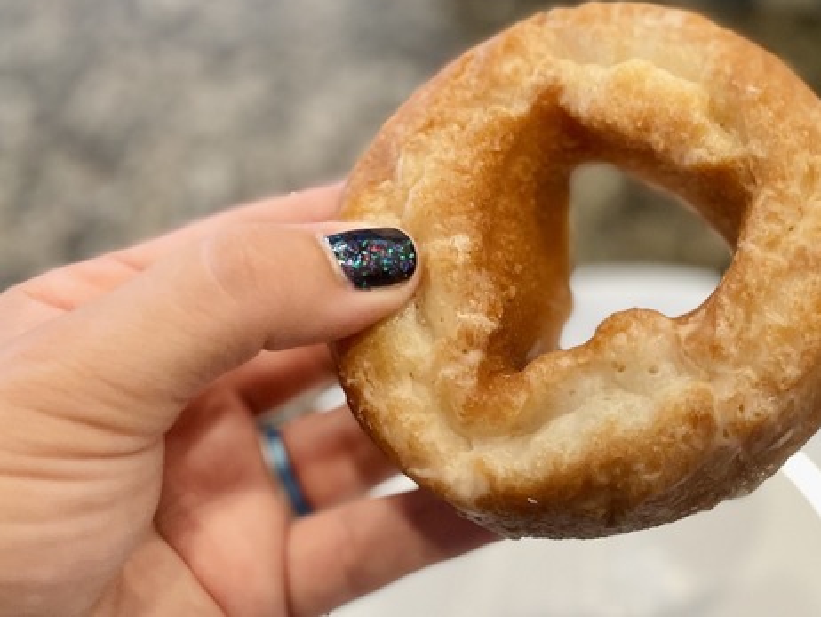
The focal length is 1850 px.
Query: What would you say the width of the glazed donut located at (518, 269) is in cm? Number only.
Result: 8.1
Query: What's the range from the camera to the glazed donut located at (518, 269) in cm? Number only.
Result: 29.8
